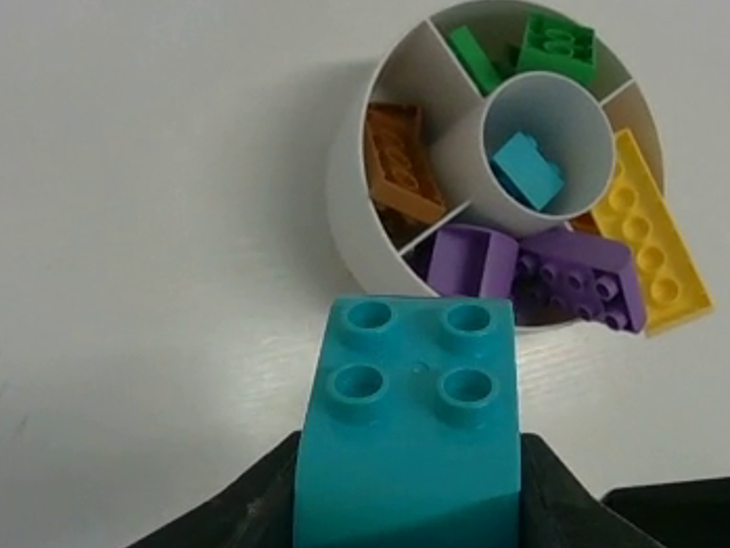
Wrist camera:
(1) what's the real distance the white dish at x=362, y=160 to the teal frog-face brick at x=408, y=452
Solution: 25.0 cm.
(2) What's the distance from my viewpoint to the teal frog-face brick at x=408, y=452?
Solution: 11.3 cm.
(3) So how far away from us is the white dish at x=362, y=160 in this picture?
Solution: 35.3 cm.
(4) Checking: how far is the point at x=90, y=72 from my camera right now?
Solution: 41.2 cm.
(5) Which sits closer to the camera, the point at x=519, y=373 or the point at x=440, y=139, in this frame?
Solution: The point at x=440, y=139.
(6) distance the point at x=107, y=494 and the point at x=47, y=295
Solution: 9.5 cm.
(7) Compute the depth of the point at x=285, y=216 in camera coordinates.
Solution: 42.4 cm.
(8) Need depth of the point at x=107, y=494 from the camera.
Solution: 38.0 cm.
